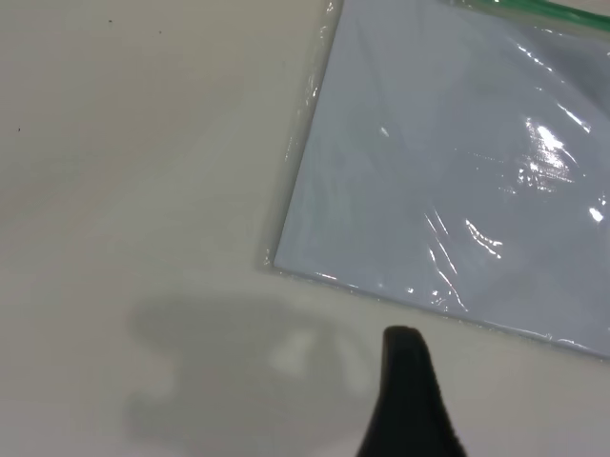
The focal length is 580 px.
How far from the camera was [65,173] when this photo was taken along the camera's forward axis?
0.387 m

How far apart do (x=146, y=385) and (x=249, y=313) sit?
7.8cm

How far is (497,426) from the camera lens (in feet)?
1.291

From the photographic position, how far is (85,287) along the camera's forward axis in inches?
14.86

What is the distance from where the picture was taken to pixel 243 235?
393 millimetres

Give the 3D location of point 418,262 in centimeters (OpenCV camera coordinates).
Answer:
(7.4, 1.9, 40.2)

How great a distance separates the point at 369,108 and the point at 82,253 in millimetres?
218

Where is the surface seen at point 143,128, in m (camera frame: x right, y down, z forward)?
(-0.114, -0.073, 0.397)

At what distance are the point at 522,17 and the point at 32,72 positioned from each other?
1.149 ft

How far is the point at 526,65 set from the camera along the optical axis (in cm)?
43.0

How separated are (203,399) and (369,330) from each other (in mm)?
117

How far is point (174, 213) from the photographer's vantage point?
390mm

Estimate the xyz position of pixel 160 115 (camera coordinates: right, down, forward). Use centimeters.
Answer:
(-10.3, -8.2, 39.9)

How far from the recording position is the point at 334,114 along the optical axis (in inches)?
16.21

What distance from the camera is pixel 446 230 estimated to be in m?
0.407

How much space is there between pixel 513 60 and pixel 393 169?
4.85 inches

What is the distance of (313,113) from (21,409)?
268 millimetres

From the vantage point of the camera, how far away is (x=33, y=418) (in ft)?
1.189
